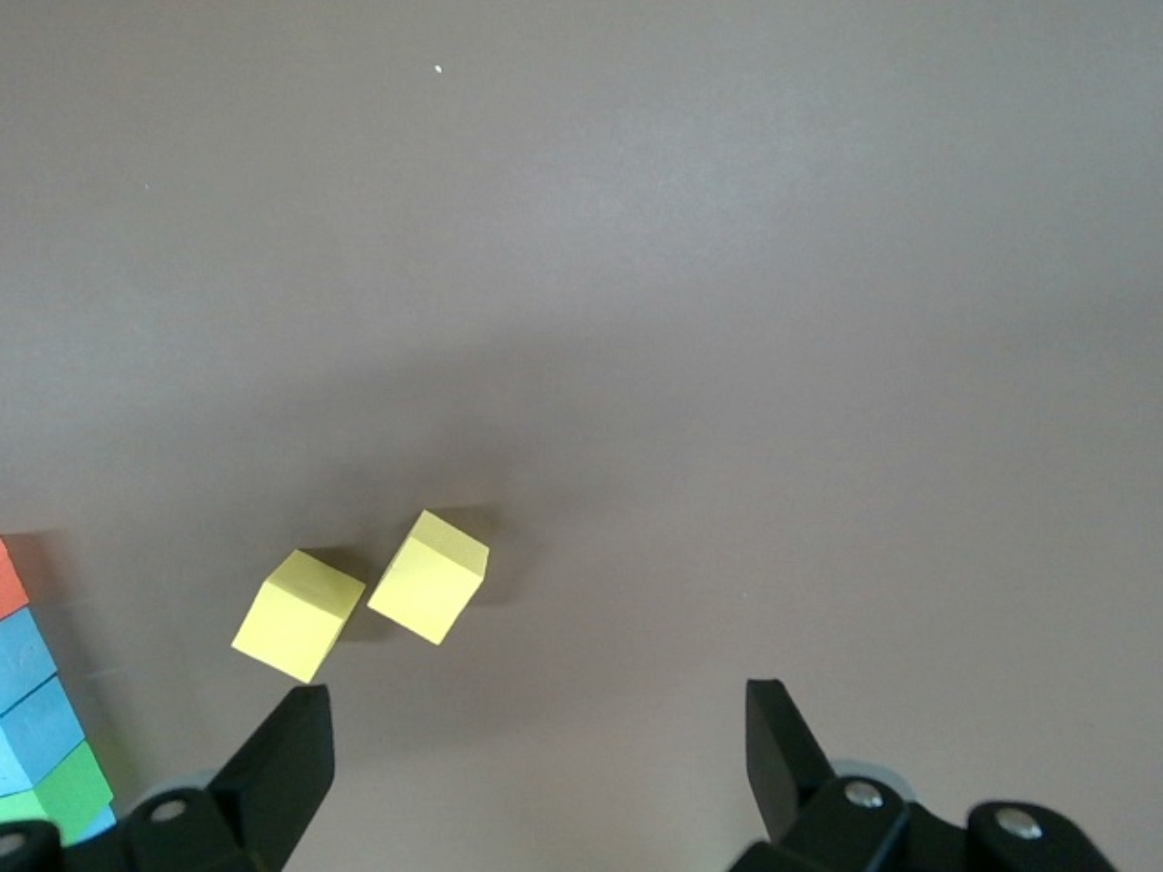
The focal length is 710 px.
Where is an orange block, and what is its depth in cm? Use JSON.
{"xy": [13, 598], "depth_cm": 54.7}
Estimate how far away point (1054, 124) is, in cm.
49.4
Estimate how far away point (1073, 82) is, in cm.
48.8
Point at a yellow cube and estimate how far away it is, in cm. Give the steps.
Pixel: (304, 604)
Opposite edges: (272, 665), (325, 564)
Size in pixels = √((325 − 272)² + (665 − 564)²) = 114 px
Real size ≈ 8.1 cm
Depth = focal length × real size / size in pixels = 710 × 8.1 / 114 = 50.4 cm
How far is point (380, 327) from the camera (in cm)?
51.6
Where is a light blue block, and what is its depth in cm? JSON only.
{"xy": [42, 731], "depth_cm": 55.2}
